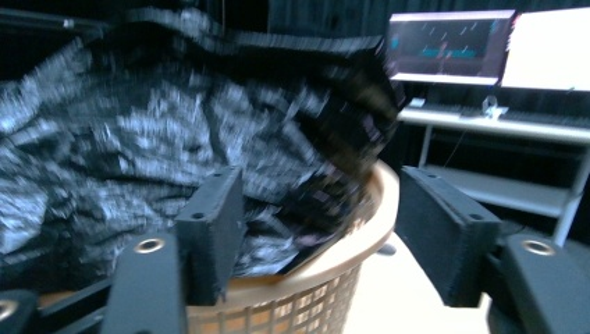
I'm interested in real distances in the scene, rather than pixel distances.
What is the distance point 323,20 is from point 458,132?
109.2 cm

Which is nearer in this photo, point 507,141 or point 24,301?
point 24,301

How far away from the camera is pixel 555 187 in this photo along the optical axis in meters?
1.59

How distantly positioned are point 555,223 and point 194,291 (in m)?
2.21

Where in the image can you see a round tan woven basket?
(327,277)

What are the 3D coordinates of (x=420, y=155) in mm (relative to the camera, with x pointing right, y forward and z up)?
(805, 1922, 73)

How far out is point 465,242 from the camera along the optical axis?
0.07m

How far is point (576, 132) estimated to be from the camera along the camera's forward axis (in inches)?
48.26

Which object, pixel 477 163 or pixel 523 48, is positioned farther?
pixel 477 163

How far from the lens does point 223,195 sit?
0.08 m

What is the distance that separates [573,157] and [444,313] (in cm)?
164.2

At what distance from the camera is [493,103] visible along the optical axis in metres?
1.62

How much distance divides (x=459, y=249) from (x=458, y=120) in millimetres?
1536

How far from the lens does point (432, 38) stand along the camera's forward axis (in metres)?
1.64

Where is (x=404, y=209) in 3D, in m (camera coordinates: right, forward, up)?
(0.039, 0.106, -0.015)

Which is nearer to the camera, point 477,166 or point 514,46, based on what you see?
point 514,46

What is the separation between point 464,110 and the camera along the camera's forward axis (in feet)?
5.26

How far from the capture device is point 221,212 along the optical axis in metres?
0.08
